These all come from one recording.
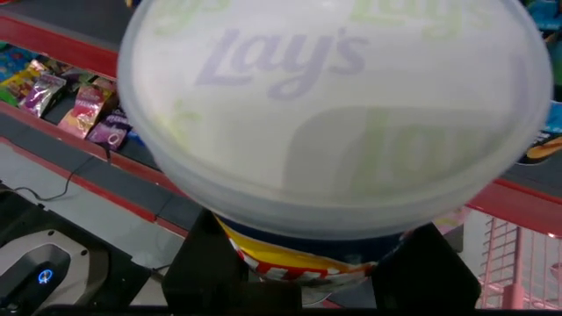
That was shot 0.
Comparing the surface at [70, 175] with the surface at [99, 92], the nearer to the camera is the surface at [99, 92].
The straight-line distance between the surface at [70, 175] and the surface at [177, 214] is 545 mm.
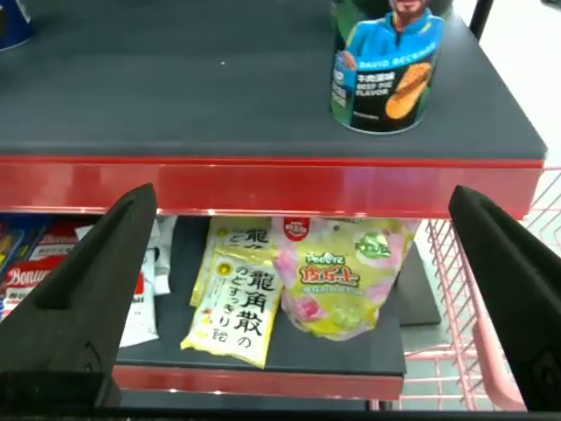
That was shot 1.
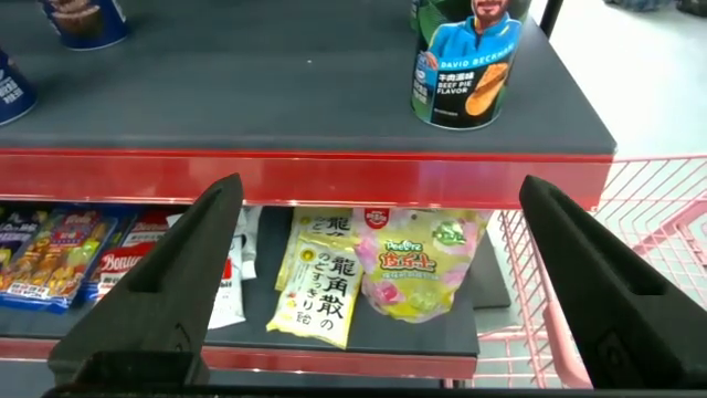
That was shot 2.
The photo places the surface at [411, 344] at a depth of 575 mm.
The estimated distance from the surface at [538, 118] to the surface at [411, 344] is 428 mm.
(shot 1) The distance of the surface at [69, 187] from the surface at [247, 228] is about 472 mm.
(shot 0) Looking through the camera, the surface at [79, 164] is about 1262 mm away.
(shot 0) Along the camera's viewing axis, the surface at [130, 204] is 1173 mm out.
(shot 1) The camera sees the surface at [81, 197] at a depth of 261 mm.
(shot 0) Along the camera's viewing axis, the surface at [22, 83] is 925 mm out.
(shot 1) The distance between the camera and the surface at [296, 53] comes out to 344 mm.
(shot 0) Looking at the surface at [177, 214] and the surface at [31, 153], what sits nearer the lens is the surface at [177, 214].
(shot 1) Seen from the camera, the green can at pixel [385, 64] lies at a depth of 221 mm.
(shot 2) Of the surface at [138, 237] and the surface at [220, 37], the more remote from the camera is the surface at [138, 237].
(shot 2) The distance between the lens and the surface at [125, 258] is 650 mm.
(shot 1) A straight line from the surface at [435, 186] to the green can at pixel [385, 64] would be 84 mm long.
